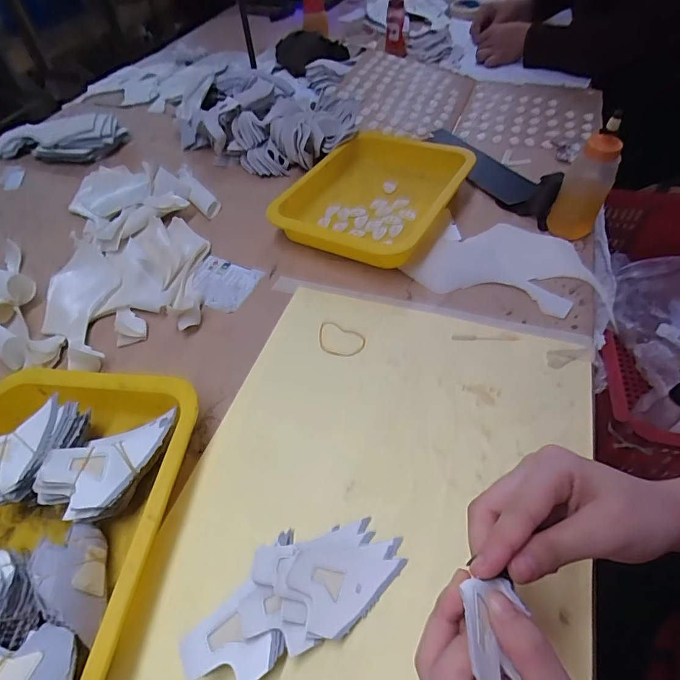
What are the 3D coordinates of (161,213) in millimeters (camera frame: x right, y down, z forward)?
(-235, -166, 573)

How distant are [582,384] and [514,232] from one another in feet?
0.72

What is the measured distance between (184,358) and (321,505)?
20.3 cm

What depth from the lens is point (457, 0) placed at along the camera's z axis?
4.172 ft

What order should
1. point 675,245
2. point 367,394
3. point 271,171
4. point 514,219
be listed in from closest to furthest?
point 367,394
point 514,219
point 271,171
point 675,245

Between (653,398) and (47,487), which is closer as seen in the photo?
(47,487)

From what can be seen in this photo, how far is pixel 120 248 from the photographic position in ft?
1.79

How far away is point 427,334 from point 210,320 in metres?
0.23

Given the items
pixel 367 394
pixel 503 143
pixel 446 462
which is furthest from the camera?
pixel 503 143

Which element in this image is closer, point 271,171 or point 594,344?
point 594,344

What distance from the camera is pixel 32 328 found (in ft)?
1.59

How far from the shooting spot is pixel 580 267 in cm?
49.4

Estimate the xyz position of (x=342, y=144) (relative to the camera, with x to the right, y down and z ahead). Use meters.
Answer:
(0.003, -0.278, 0.620)

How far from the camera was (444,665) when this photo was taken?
0.659ft

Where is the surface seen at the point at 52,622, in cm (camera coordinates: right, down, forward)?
(-18.2, 17.9, 27.7)

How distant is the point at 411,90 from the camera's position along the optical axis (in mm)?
842

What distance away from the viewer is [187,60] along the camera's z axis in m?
0.98

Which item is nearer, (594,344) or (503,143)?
(594,344)

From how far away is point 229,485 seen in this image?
35.8 cm

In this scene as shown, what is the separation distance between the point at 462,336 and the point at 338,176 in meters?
0.30

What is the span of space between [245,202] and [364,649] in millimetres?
543

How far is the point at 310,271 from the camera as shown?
20.48 inches

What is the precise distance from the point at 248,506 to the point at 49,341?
0.29 m
